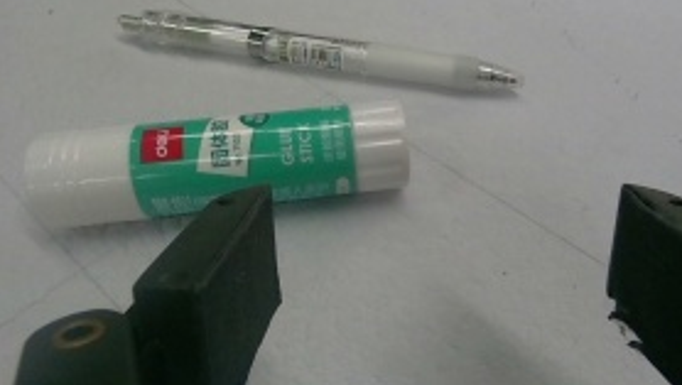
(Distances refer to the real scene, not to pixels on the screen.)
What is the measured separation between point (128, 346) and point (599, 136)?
0.508 ft

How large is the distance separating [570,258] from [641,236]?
60 millimetres

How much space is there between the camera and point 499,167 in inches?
6.34

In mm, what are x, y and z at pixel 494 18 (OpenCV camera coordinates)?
(62, -70, 210)

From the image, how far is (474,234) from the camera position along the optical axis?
0.482 ft

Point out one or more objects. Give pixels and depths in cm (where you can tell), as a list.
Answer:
- green-and-white glue stick [222,158]: 13.9 cm
- clear-and-white pen [322,50]

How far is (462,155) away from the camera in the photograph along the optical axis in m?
0.17

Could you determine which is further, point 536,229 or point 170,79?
point 170,79

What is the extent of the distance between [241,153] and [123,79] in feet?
0.27

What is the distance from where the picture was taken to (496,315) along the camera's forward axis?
0.13 meters

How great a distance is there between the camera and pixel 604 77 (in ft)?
0.61

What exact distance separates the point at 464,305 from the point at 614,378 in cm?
3.9

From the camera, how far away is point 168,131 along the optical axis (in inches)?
5.61

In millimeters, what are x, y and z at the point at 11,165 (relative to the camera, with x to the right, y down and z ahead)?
(-100, -8, 174)

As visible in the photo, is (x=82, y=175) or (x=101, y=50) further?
(x=101, y=50)

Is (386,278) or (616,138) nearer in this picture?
(386,278)

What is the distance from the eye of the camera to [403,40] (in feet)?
0.67

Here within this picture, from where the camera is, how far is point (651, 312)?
0.08m
